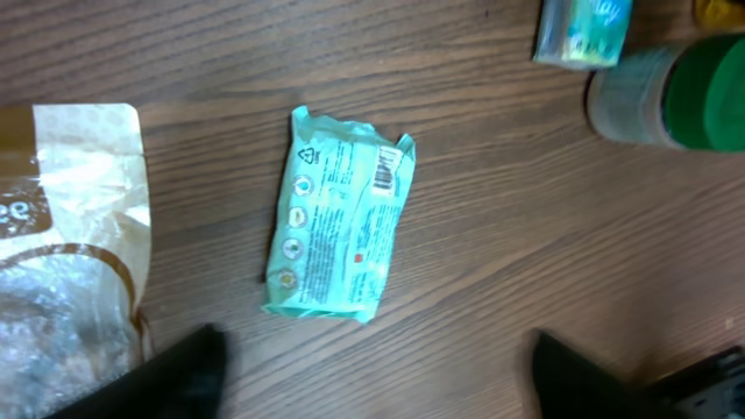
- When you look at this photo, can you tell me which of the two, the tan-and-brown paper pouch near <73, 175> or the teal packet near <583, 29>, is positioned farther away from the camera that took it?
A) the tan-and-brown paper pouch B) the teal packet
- B)
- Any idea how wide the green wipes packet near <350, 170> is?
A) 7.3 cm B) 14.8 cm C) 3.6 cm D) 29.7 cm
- A)
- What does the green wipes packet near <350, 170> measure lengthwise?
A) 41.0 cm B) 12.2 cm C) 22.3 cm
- B)
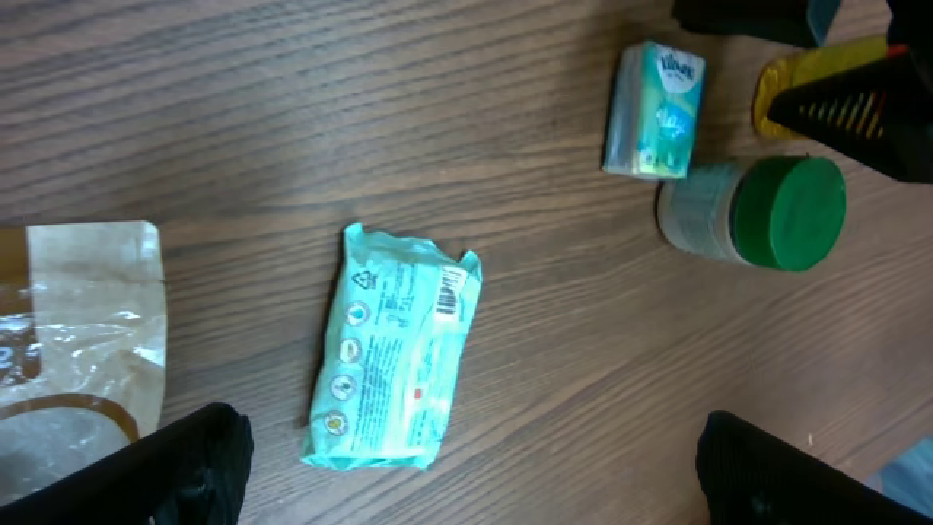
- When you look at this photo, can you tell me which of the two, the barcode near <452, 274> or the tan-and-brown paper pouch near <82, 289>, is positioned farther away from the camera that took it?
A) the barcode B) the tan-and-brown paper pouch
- A)
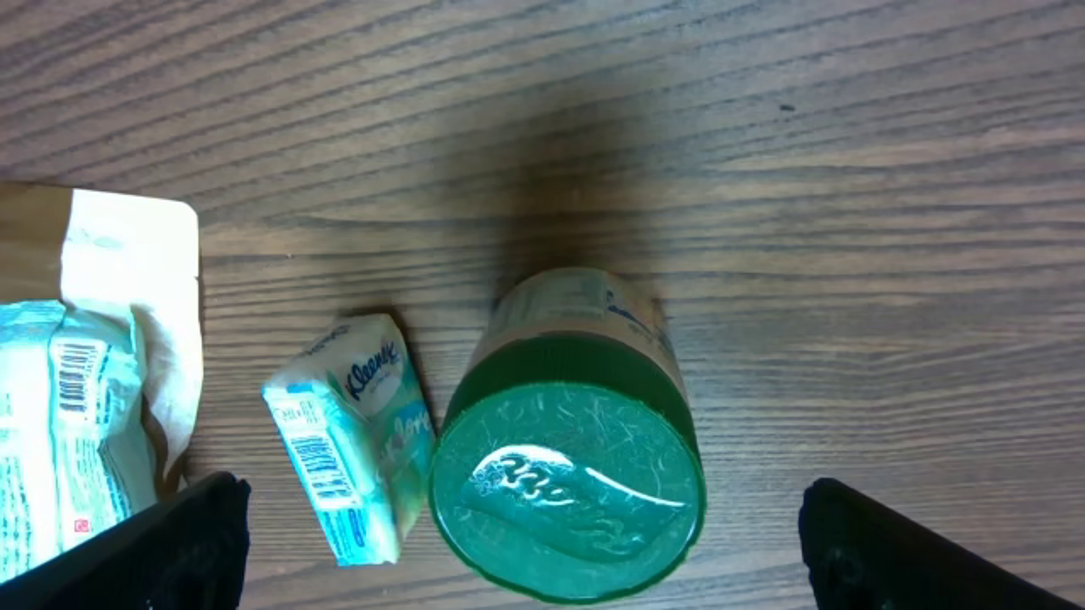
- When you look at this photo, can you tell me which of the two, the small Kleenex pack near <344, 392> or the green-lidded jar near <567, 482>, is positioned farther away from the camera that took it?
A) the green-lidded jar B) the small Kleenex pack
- B)
